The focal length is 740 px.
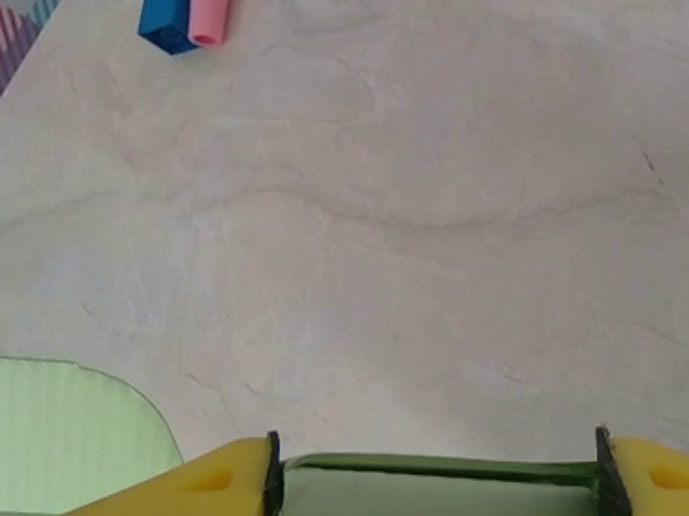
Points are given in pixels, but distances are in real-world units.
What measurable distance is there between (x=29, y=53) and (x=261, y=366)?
0.386m

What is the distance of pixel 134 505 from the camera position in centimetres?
7.9

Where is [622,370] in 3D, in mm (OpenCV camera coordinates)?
(117, 48, 304)

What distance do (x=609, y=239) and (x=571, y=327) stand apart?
0.043m

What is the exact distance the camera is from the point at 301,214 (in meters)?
0.424

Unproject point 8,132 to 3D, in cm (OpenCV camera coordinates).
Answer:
(-26.7, -10.2, 61.6)

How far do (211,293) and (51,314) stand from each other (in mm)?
141

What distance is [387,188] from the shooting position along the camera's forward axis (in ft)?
1.297

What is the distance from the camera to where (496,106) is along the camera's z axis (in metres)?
0.371

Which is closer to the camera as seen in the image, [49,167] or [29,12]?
[49,167]

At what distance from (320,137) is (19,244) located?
0.868 ft

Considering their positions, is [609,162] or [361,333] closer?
[609,162]

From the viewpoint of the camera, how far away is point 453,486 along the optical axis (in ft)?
0.269

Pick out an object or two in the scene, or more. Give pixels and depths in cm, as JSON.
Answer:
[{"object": "small blue block", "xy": [168, 14], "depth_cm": 49.1}]

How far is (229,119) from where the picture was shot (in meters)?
0.478

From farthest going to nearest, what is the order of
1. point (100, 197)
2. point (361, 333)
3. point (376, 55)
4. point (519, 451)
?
point (100, 197)
point (376, 55)
point (361, 333)
point (519, 451)

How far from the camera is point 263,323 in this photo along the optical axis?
16.45 inches

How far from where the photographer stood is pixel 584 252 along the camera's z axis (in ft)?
1.066
